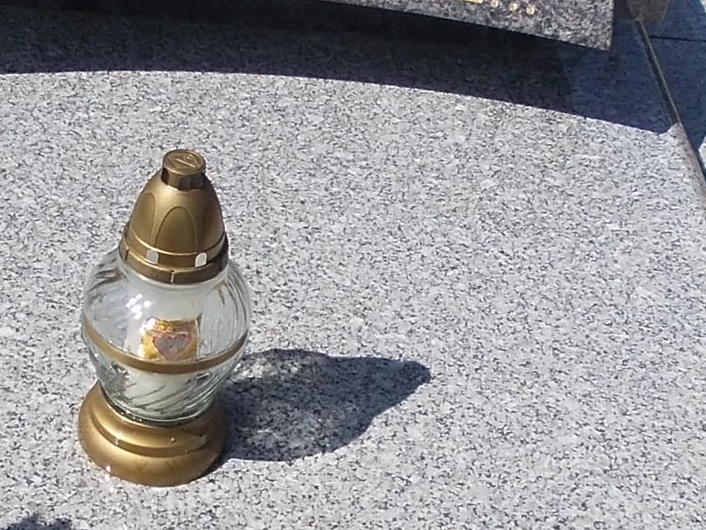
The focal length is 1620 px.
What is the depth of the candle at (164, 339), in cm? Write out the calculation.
Edges: (185, 149), (147, 485)
Real size ≈ 24.5 cm
Size in pixels = √((185 − 147)² + (485 − 149)²) = 338 px
Depth = focal length × real size ÷ size in pixels = 1620 × 24.5 ÷ 338 = 117.4 cm
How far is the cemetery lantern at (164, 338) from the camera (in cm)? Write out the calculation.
Edges: (172, 149), (160, 486)
Real size ≈ 24.4 cm
Size in pixels = √((172 − 160)² + (486 − 149)²) = 337 px
Depth = focal length × real size ÷ size in pixels = 1620 × 24.4 ÷ 337 = 117.3 cm
